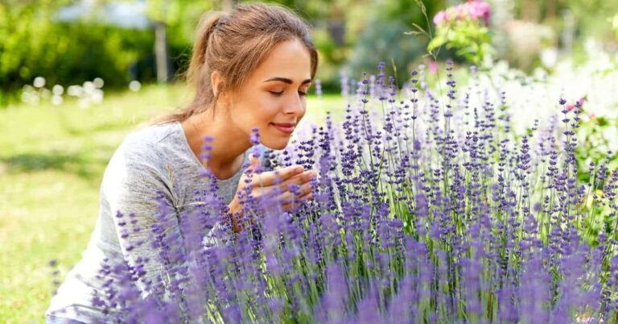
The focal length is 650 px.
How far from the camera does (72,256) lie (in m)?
4.71

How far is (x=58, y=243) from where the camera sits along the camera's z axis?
509cm

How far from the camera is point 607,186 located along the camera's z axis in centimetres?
214

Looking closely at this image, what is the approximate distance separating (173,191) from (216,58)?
0.55 m

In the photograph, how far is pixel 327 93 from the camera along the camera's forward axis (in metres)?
16.1

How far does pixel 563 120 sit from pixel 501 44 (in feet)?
48.4

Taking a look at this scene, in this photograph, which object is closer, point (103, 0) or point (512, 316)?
point (512, 316)

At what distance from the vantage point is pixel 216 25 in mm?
2680

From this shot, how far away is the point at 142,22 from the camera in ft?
60.5

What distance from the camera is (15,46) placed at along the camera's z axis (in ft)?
43.7

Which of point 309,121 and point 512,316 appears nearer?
point 512,316

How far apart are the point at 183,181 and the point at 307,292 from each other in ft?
3.26

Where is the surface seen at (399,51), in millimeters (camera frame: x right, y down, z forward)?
(2178, -2642, 15672)

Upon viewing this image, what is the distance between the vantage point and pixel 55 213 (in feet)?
19.7

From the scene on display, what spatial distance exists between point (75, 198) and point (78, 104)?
628 cm

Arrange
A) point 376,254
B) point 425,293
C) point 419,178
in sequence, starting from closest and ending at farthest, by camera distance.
point 425,293 → point 376,254 → point 419,178

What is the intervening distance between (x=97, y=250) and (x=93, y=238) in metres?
0.11

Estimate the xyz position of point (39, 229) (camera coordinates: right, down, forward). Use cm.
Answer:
(-229, 57, 553)

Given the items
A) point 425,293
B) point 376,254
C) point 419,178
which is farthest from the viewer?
point 419,178

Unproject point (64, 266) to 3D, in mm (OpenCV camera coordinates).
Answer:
(-1668, 712, 4449)

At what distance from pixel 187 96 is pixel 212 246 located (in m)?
1.26

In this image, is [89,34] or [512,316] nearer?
[512,316]

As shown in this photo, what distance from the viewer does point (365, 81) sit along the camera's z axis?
2242mm
